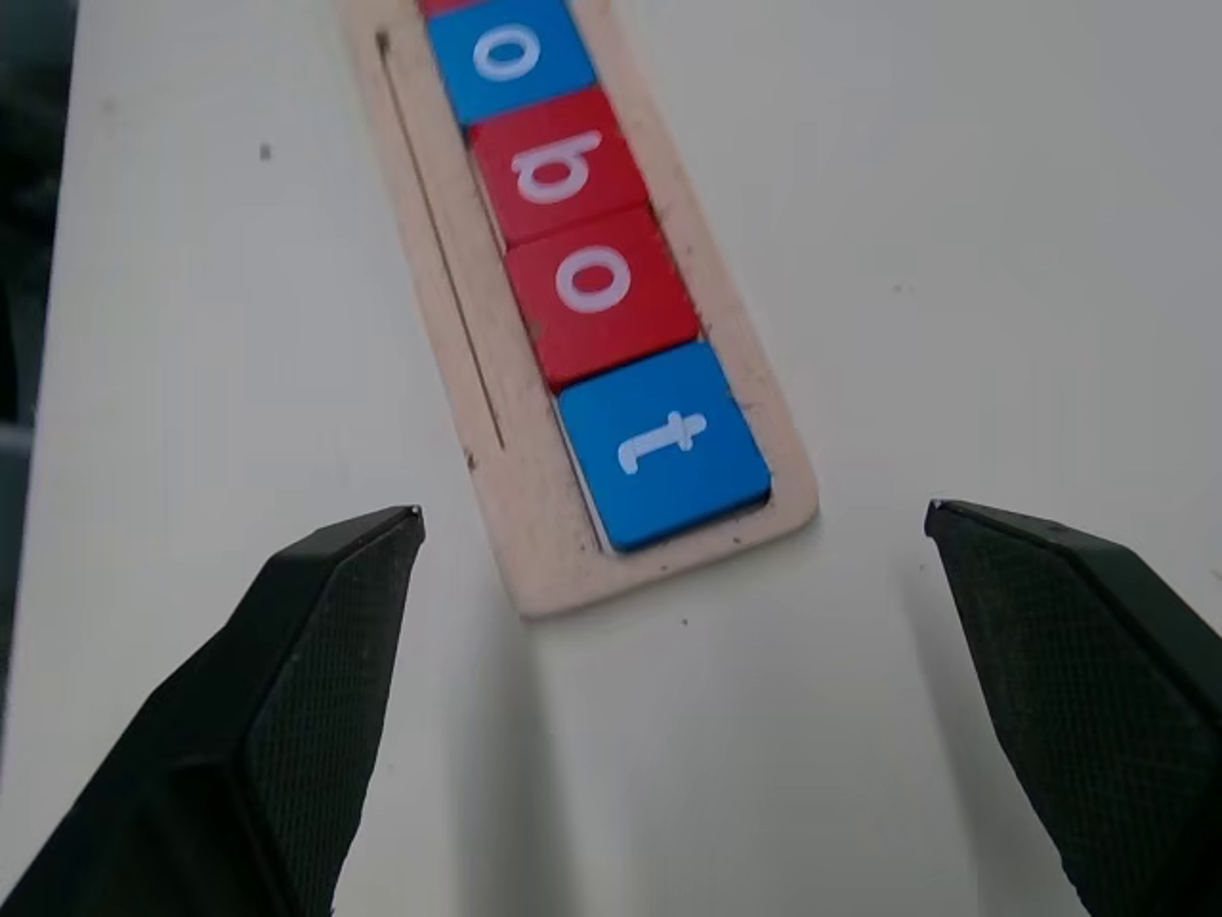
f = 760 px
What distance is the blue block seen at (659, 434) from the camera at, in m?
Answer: 0.136 meters
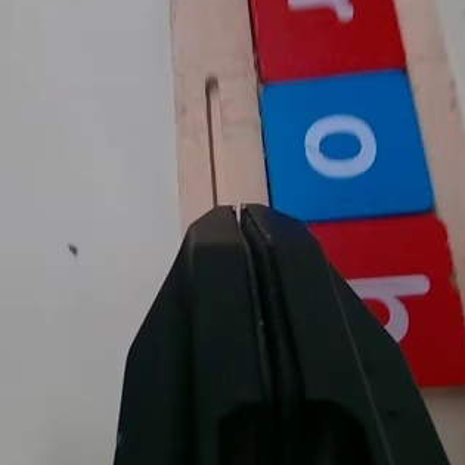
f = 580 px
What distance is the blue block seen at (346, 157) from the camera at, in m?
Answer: 0.112 meters
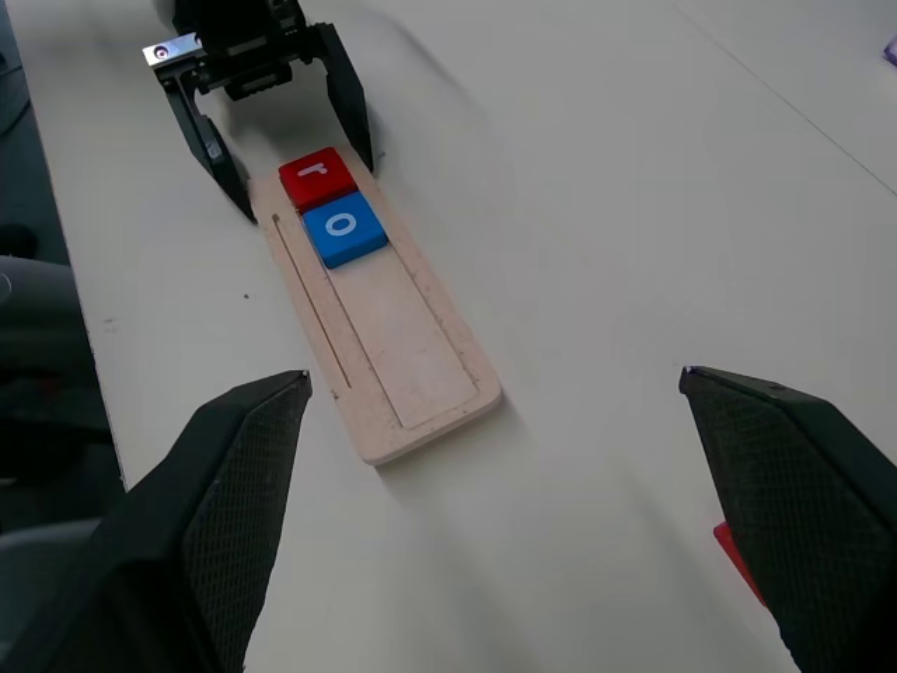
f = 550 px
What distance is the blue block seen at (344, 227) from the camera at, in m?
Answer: 0.260 meters
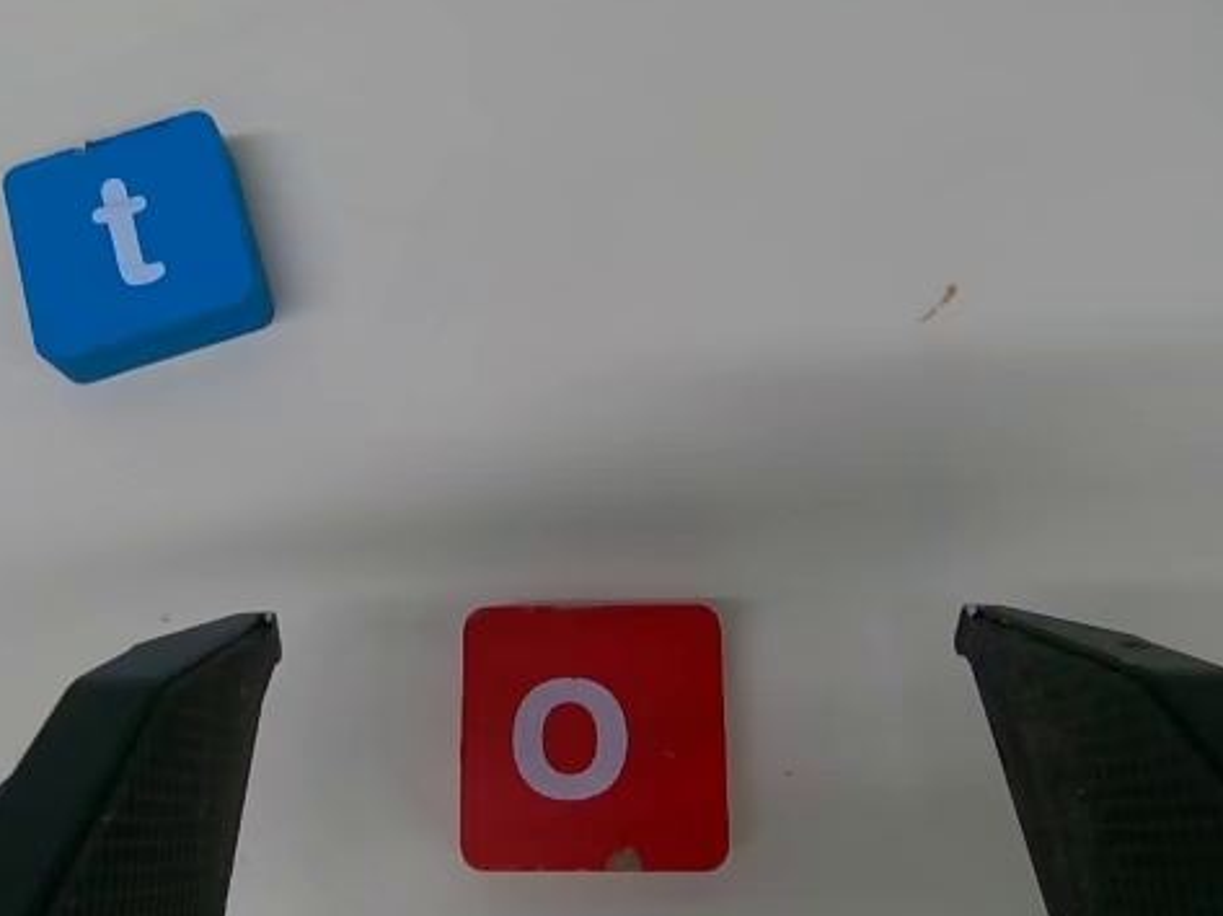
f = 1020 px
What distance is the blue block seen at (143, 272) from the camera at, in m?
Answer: 0.139 meters
